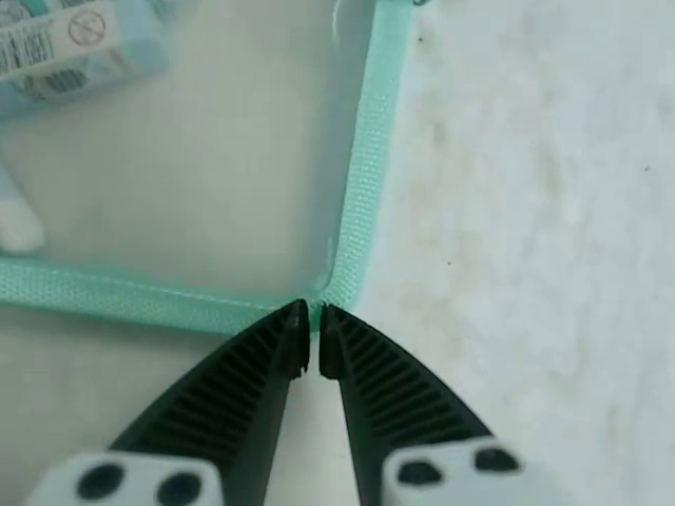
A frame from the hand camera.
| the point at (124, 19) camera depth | 14.1 cm |
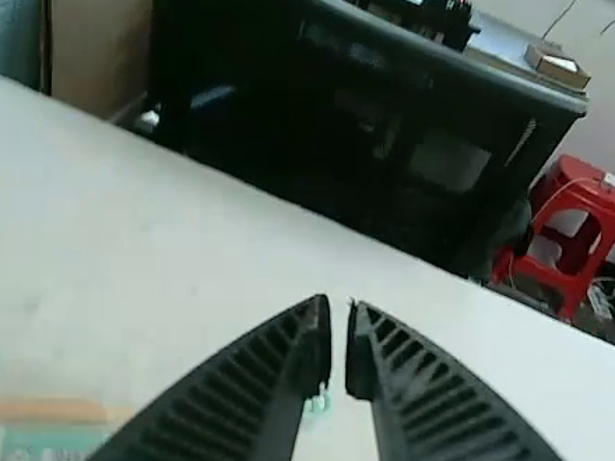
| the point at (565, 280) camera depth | 181.7 cm |
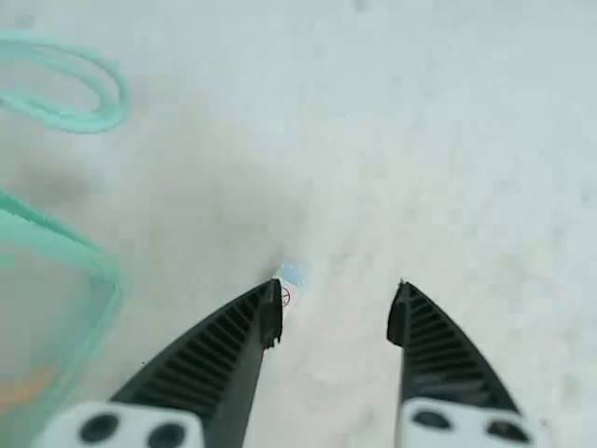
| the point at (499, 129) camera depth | 23.7 cm |
